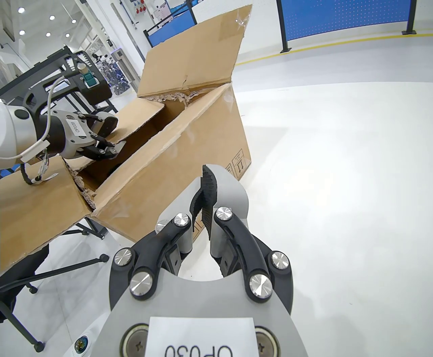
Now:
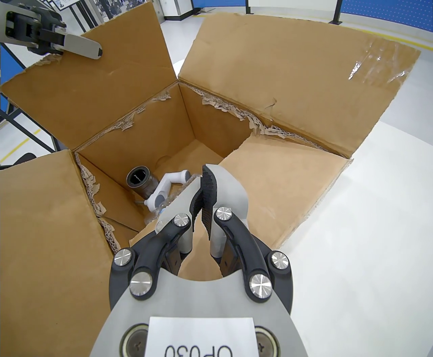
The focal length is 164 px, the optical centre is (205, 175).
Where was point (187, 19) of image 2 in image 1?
hidden
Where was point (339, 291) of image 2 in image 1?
[363, 224]
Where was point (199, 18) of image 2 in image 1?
hidden
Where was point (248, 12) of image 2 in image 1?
hidden
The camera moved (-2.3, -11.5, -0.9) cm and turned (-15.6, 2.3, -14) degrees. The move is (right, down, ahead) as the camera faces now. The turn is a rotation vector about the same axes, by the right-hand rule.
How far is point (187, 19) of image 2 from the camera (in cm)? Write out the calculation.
Same point in image 1: hidden, so can't triangulate
Depth by eye ≈ 318.0 cm
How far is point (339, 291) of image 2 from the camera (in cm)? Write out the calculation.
Same point in image 1: (363, 224)
Lens distortion: too large to triangulate
Depth by eye ≈ 21.3 cm
